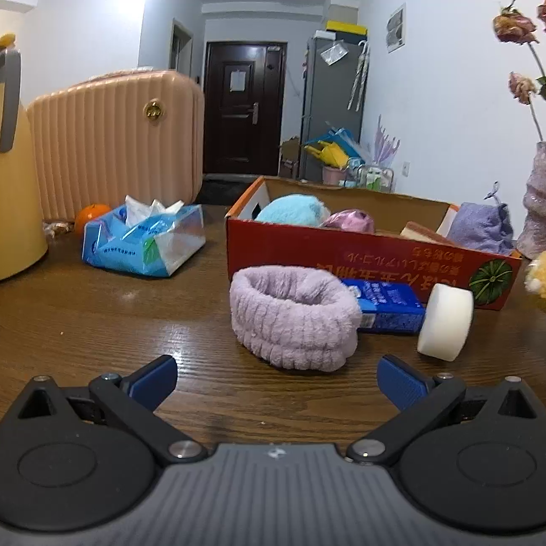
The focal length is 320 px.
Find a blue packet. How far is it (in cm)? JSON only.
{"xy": [385, 304], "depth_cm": 25.9}
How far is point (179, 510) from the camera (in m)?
0.041
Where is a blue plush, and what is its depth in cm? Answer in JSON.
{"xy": [292, 208], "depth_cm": 31.9}
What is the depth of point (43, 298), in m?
0.267
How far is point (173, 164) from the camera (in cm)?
40.6
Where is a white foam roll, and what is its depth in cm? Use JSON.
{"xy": [446, 321], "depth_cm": 20.7}
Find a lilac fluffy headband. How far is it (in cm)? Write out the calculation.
Location: (292, 315)
Opposite edges: (230, 313), (360, 323)
Apparent size = √((360 - 230)² + (323 - 313)²) = 130 px
Actual size ≈ 9.3 cm
Depth = focal length · actual size / apparent size = 320 · 9.3 / 130 = 22.9 cm
